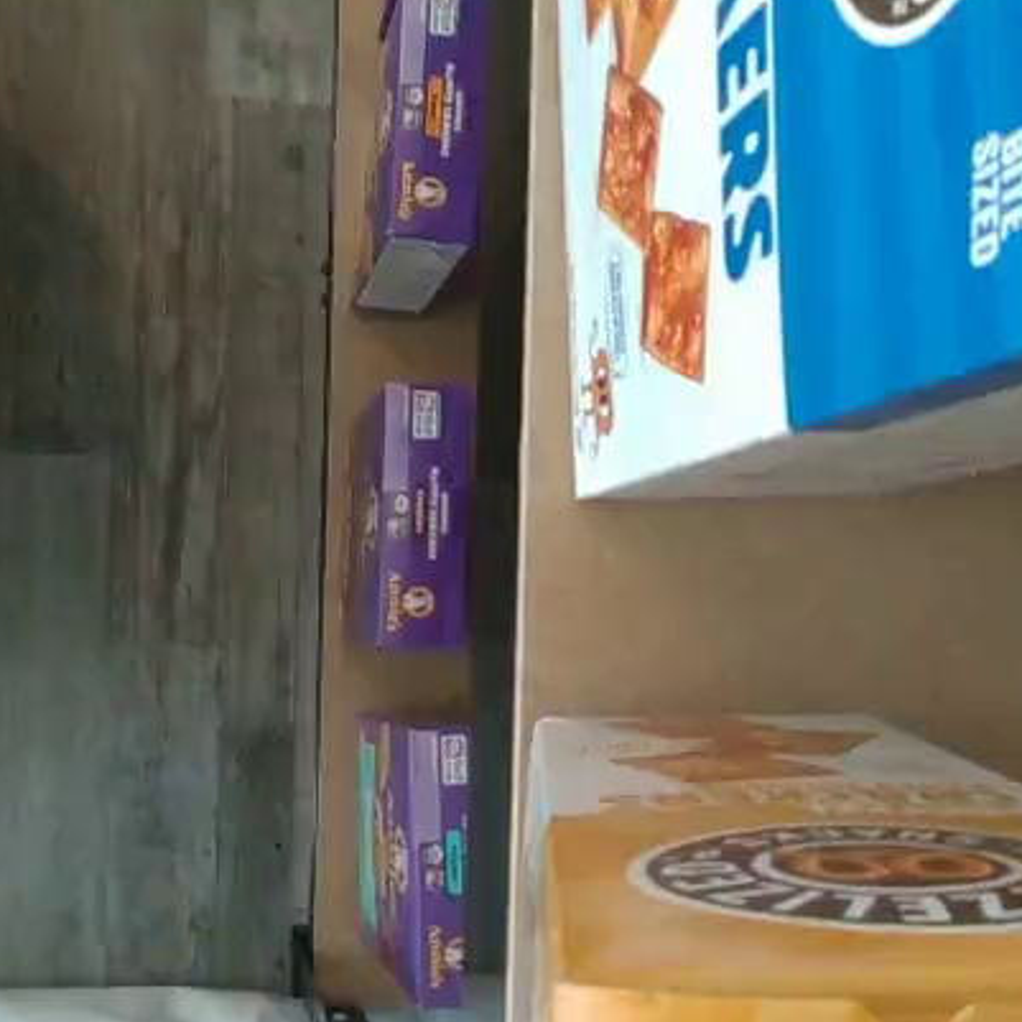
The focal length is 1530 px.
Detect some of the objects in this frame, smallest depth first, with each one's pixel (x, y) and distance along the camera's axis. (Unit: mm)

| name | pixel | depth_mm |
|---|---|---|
| purple snack box | [414, 778] | 784 |
| purple snack box | [411, 449] | 794 |

